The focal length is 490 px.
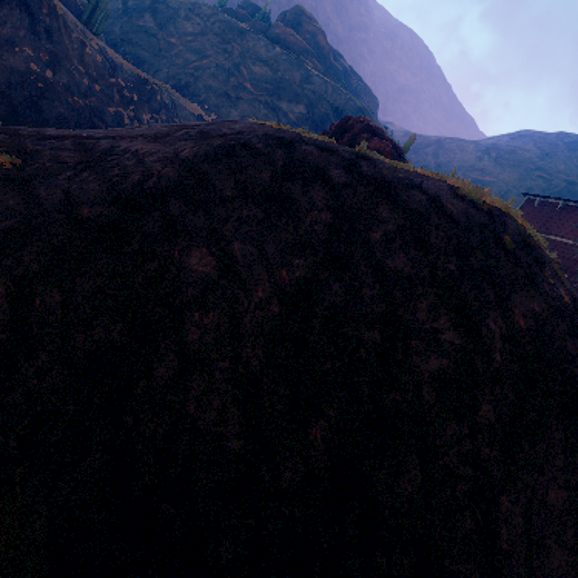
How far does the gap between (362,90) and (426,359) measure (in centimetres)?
6481

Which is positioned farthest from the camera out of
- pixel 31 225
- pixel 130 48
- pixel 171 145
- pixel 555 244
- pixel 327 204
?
pixel 130 48

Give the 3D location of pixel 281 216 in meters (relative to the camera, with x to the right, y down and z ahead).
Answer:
(-0.18, -1.56, 11.15)

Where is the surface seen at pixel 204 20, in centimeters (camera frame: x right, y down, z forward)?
(-881, -2736, 5330)

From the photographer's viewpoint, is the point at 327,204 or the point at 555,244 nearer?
the point at 327,204

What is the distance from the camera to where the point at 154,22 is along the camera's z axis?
52.7m

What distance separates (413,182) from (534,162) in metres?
61.9

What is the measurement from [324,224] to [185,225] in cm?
299

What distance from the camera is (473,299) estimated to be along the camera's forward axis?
9549 millimetres

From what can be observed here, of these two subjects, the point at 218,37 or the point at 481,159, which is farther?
the point at 481,159

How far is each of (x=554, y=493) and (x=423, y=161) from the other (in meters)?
67.2

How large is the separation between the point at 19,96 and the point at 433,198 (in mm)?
20998

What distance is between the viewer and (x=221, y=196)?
37.6ft

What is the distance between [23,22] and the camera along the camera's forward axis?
2626cm

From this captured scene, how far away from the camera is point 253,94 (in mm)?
48813

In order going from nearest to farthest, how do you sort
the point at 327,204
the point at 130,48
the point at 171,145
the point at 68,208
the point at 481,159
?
the point at 68,208
the point at 327,204
the point at 171,145
the point at 130,48
the point at 481,159

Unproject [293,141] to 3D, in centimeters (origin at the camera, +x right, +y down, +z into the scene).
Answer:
(12, -408, 1428)

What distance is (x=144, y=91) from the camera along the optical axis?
36.3 meters

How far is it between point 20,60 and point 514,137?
69.2 metres

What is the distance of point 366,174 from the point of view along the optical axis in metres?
12.5

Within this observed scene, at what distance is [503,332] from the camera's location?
30.2 feet

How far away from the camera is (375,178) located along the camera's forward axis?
1218cm

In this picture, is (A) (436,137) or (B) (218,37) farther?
(A) (436,137)
